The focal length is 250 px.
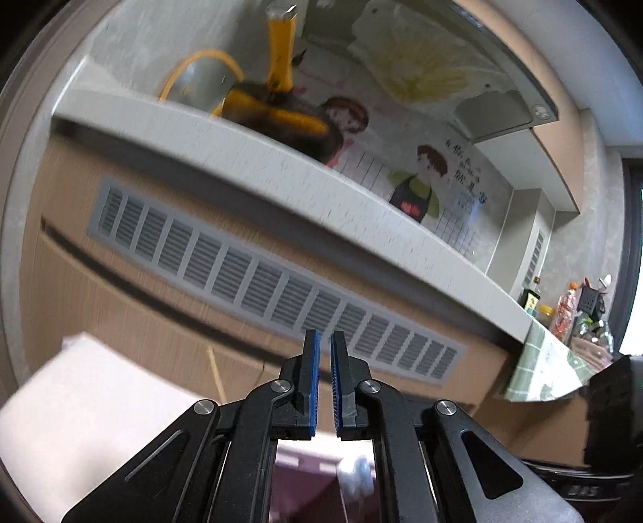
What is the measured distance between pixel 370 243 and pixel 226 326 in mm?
190

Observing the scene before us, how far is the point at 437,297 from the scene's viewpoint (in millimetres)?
317

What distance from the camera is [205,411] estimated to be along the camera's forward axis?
64 millimetres

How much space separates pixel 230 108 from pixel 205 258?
13.86 inches

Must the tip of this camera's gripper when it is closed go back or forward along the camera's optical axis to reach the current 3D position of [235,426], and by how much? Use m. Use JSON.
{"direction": "back", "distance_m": 0.067}

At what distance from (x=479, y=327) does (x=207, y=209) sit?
1.419 ft

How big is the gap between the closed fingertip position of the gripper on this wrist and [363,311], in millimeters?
175

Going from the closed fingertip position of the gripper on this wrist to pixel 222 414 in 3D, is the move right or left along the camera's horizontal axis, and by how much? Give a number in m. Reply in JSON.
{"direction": "left", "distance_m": 0.034}

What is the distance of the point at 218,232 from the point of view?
25.0cm

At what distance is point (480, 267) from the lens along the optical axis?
39.27 inches

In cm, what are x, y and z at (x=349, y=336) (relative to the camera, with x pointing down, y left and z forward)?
(8.0, -3.4, 30.0)

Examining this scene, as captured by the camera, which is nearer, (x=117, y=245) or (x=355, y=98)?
(x=117, y=245)

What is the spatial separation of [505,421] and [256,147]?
2.688 ft

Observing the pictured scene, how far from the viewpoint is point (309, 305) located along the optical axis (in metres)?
0.283

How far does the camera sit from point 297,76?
70.9cm

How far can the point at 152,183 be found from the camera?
0.734 feet

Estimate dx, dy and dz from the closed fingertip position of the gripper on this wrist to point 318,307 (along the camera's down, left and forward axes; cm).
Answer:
(0.7, 0.5, 15.5)

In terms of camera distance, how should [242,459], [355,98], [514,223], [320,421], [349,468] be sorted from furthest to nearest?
1. [514,223]
2. [355,98]
3. [320,421]
4. [349,468]
5. [242,459]

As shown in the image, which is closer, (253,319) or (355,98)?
(253,319)

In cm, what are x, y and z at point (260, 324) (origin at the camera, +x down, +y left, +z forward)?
(6.1, 7.2, 27.7)

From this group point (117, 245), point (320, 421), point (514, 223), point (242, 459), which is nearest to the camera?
point (242, 459)

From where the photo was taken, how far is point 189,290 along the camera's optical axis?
254 mm

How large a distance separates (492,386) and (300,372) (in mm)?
519

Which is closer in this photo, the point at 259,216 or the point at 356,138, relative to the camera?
the point at 259,216

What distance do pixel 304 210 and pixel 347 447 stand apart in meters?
0.344

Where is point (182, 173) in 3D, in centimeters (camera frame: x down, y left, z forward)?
(-11.0, 15.7, 23.0)

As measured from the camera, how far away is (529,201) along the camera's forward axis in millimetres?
849
